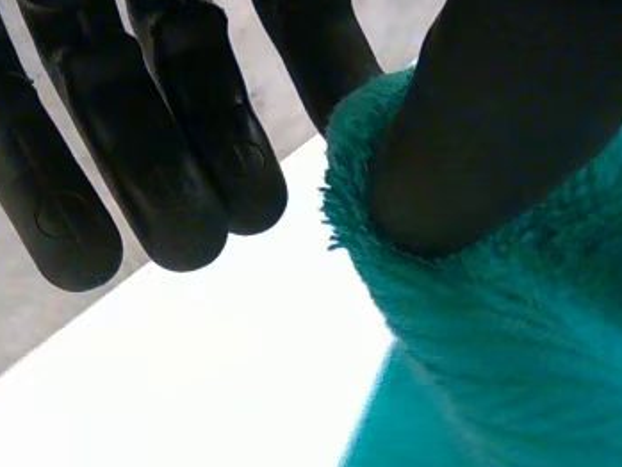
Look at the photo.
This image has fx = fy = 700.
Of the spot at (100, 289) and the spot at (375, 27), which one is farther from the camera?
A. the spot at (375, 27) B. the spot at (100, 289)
A

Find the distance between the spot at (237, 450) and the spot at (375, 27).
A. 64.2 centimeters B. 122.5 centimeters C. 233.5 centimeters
A

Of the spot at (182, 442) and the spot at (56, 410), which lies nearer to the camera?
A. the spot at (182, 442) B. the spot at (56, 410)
A

